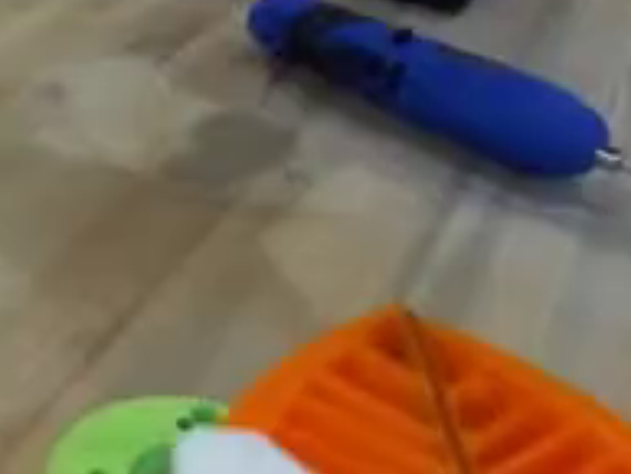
- depth of the blue screwdriver at x=436, y=76
No need to be exact.
- 63 cm
- At what distance from the camera does the spot at x=492, y=152 appear? No need to be exact.
- 63 cm
- what is distance between the blue screwdriver at x=436, y=76 and the spot at x=580, y=174
No need to be exact.
- 9 cm
- Please tell me the depth of the spot at x=580, y=174 as seen from the camera. No need to be exact.
- 63 cm
- For this image, determine the depth of the spot at x=171, y=237. No need to be exact.
- 52 cm
